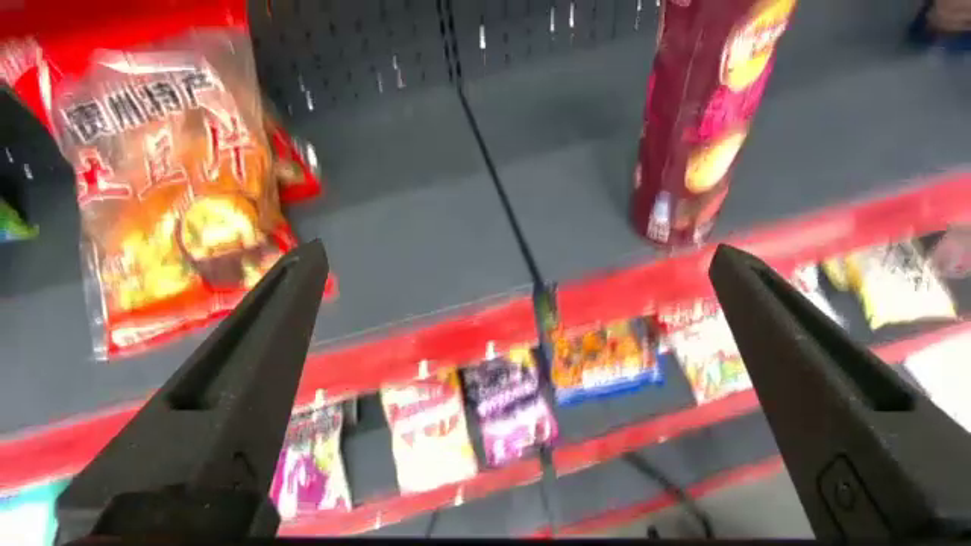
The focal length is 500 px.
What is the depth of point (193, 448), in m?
0.070
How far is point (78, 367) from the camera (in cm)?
38.0
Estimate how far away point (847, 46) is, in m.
0.495
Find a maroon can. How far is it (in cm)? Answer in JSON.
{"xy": [698, 123], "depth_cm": 29.8}
